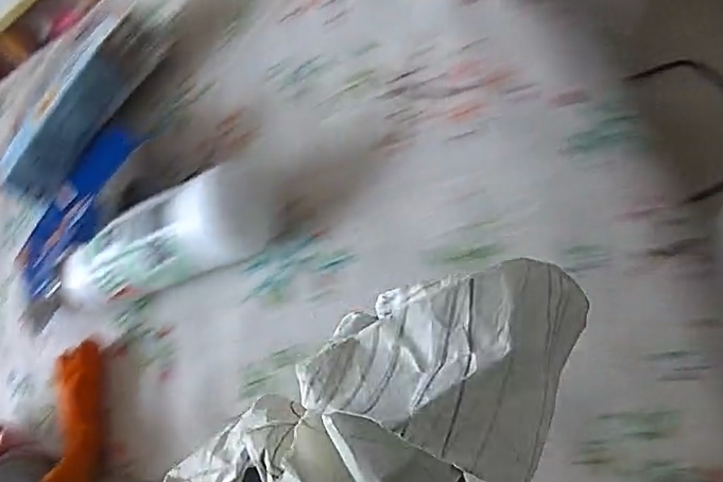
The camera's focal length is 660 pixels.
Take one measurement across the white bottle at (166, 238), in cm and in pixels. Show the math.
Physical size ≈ 3.5 cm
Edge pixels: (148, 200), (187, 279)
Size in the image = √((187 − 148)² + (279 − 200)²) = 88 px
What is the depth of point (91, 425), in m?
0.268
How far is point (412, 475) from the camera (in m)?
0.101
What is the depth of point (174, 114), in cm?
31.5
